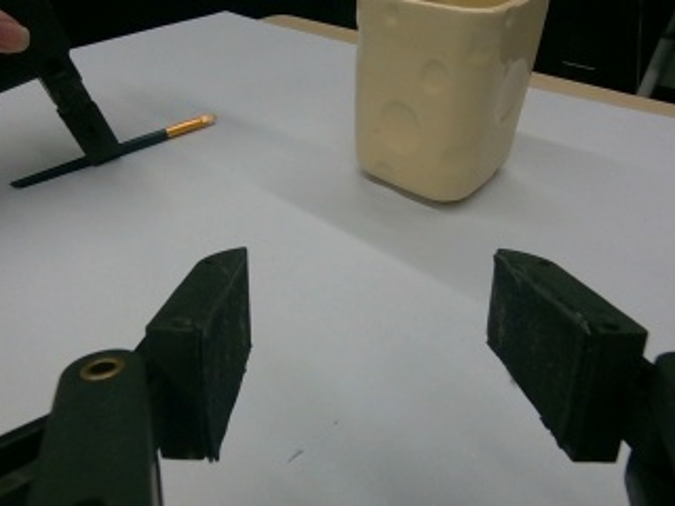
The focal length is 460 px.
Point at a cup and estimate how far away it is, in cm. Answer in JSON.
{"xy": [448, 49], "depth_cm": 21.4}
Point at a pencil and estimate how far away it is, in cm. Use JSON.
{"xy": [201, 121], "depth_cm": 36.3}
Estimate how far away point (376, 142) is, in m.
0.272
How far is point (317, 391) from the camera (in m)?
0.183
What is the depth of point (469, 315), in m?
0.211
